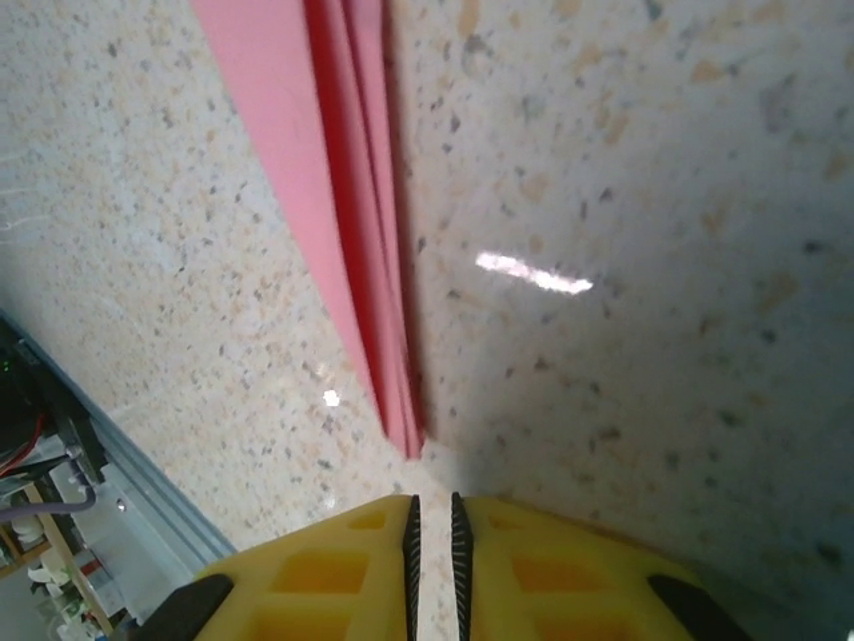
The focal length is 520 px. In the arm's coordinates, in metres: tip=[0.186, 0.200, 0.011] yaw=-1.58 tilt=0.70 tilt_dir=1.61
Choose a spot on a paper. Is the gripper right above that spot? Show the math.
Paper: at (300, 60)
Spot straight below the gripper: (462, 495)
Offset right in the picture: about -0.030 m
Offset up in the picture: about 0.073 m
Picture right, in the arm's axes = (cos(yaw), sin(yaw)) = (cos(-1.58), sin(-1.58)) = (-0.009, -1.000)
Picture up, in the arm's axes = (-sin(yaw), cos(yaw)) = (1.000, -0.009)
Move = offset right * picture right + offset up * picture up = -0.030 * (-0.009, -1.000) + 0.073 * (1.000, -0.009) = (0.073, 0.029) m
New position = tip + move = (0.186, 0.200) + (0.073, 0.029) = (0.259, 0.229) m
Length of the move = sqrt(0.073^2 + 0.029^2) = 0.079 m
Lined up (within 0.02 m)? 0.079 >= 0.02, so no
